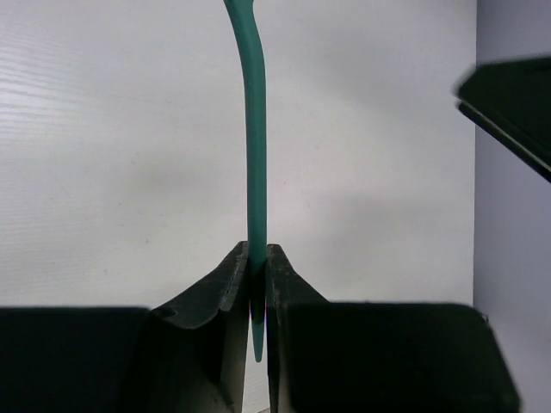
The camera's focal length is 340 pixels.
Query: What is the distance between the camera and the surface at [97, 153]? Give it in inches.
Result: 10.3 in
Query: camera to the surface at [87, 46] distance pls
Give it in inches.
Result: 10.0 in
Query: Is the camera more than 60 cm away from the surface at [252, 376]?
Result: no
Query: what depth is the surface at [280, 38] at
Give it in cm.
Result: 35.6 cm
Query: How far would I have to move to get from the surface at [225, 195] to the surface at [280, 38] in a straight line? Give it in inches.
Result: 7.1 in
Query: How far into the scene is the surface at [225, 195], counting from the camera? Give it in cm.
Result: 32.5 cm
